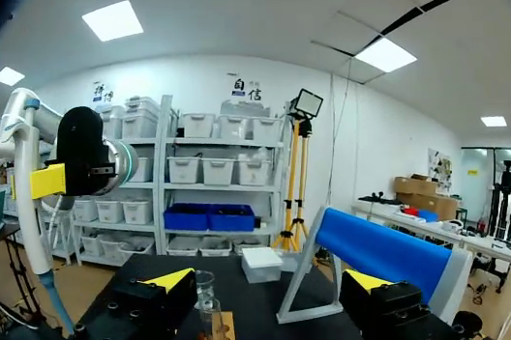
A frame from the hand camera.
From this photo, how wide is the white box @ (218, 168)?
Approximately 0.8ft.
